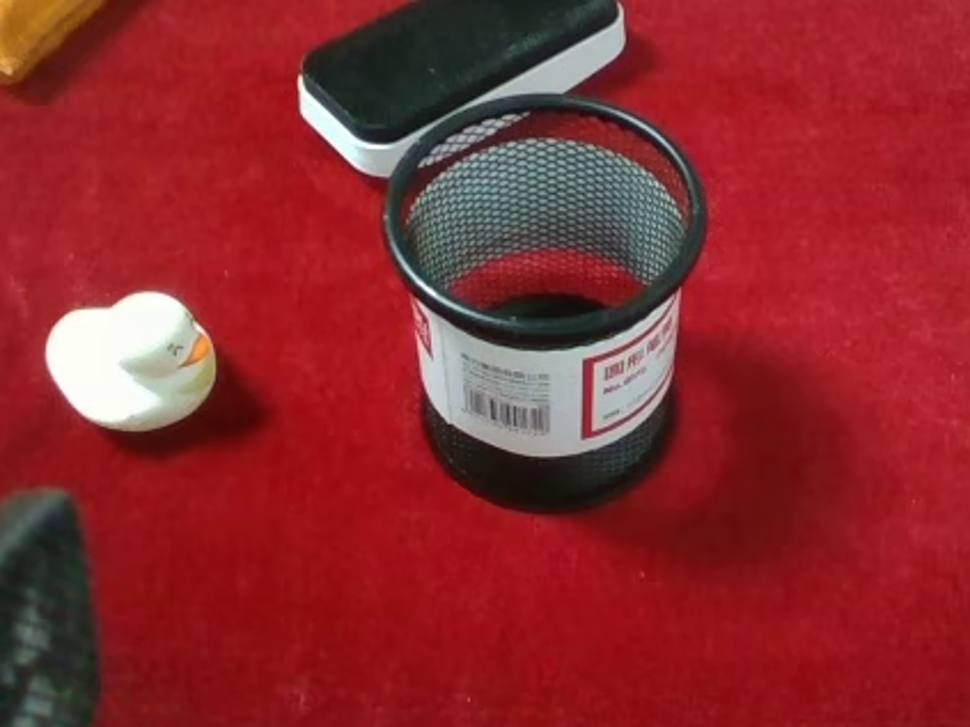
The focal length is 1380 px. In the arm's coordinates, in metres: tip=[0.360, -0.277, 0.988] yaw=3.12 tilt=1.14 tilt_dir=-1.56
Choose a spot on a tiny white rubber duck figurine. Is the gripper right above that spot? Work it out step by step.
Tiny white rubber duck figurine: at (131, 363)
Spot straight below the gripper: below the image
Gap right in the image ≈ -0.155 m
Gap up in the image ≈ 0.198 m
Image right, in the arm's axes = (cos(yaw), sin(yaw)) = (cos(3.12), sin(3.12)) = (-1.000, 0.022)
Image up, in the arm's axes = (-sin(yaw), cos(yaw)) = (-0.022, -1.000)
Move = gap right × image right + gap up × image up = -0.155 × (-1.000, 0.022) + 0.198 × (-0.022, -1.000) = (0.151, -0.201) m
Goal = tip + move = (0.360, -0.277) + (0.151, -0.201) = (0.511, -0.478) m
Length of the move = √(0.151² + (-0.201)²) = 0.251 m
Lined up (within 0.02 m)? 0.251 ≥ 0.02, so no
